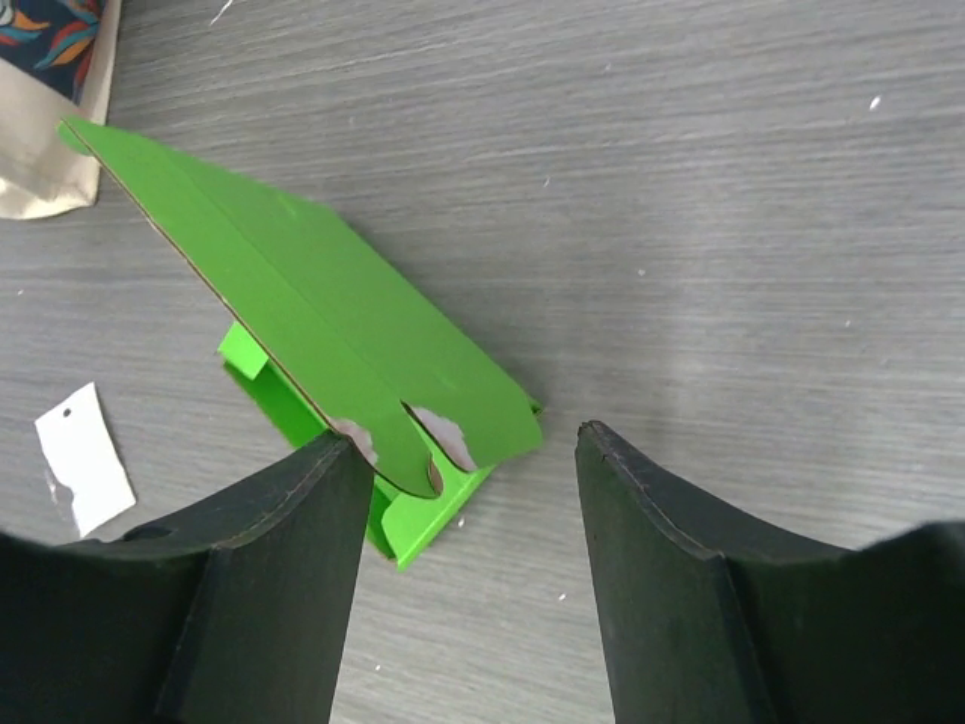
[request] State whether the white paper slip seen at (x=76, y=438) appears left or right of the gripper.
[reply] Left.
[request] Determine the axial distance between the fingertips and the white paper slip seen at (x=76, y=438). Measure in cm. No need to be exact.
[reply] 10 cm.
